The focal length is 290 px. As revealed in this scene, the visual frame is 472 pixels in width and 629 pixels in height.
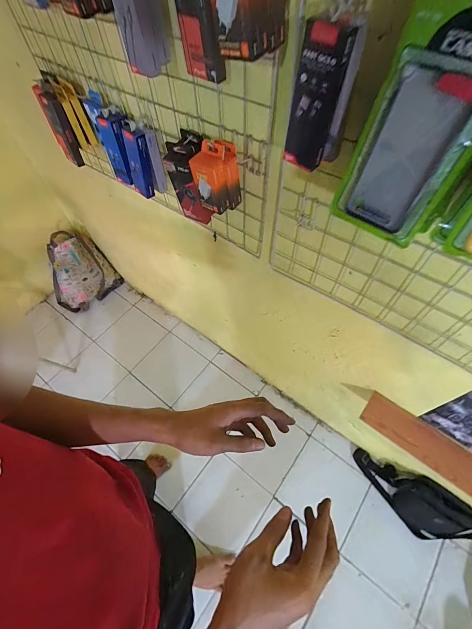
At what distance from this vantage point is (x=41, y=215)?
4.890ft

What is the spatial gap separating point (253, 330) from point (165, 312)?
71.3 cm

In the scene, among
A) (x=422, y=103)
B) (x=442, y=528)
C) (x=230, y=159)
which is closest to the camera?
(x=422, y=103)

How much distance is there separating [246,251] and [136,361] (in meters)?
1.086

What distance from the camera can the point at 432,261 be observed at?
1.574ft

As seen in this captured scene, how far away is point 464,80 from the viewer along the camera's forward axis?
26.8cm

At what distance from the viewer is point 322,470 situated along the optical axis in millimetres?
1313

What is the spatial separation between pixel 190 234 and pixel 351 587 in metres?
1.369

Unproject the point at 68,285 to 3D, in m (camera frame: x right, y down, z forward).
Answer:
(-0.907, -0.158, 1.581)

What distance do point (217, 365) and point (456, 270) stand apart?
47.34 inches

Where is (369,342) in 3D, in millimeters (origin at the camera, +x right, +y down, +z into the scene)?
(335, 70, 735)

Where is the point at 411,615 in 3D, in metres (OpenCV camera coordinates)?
(0.604, 1.037, 1.004)

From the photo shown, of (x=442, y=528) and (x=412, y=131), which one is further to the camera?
(x=442, y=528)

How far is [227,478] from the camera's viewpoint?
127.9cm

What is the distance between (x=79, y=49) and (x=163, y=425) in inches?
30.37

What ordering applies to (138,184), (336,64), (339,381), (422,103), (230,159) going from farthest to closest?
(339,381)
(138,184)
(230,159)
(336,64)
(422,103)

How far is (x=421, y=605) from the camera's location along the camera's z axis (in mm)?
1021

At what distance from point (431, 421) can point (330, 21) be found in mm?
899

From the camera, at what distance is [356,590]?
3.455ft

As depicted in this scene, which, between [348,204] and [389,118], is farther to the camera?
[348,204]

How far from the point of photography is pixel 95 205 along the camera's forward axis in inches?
55.00

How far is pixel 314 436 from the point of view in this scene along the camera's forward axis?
1.366m

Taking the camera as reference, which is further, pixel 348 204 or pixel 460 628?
pixel 460 628
